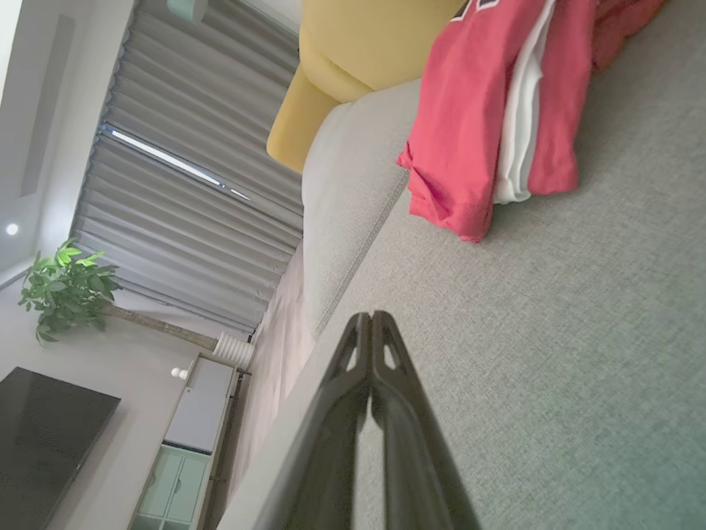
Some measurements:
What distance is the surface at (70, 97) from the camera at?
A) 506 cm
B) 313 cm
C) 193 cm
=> B) 313 cm
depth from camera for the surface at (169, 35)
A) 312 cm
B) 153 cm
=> A) 312 cm
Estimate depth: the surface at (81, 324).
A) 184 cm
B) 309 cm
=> B) 309 cm
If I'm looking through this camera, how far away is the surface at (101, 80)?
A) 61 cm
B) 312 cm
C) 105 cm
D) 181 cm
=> B) 312 cm
